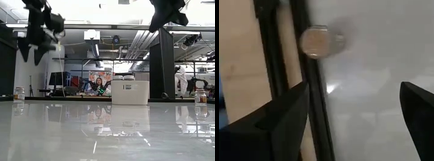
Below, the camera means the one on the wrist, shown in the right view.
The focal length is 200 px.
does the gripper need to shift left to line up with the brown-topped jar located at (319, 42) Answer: Yes
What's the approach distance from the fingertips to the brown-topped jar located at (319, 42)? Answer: 129 mm in the pointing direction.
